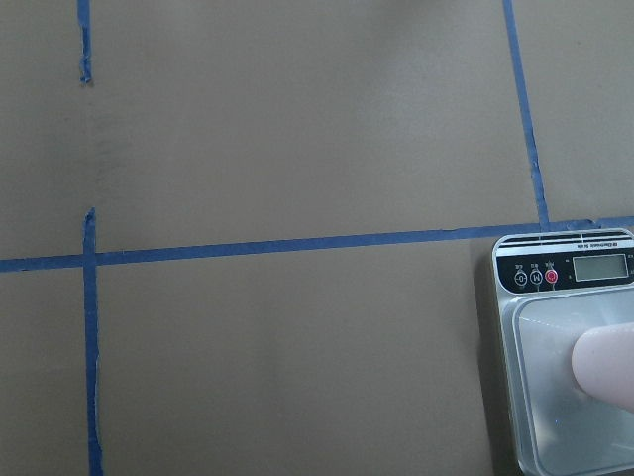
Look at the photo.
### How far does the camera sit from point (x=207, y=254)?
~38.1 cm.

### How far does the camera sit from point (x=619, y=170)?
~45.2 cm.

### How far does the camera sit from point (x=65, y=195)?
~37.0 cm.

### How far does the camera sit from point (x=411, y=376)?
~39.2 cm.

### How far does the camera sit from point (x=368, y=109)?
~42.1 cm.

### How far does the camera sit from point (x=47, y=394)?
~34.8 cm.

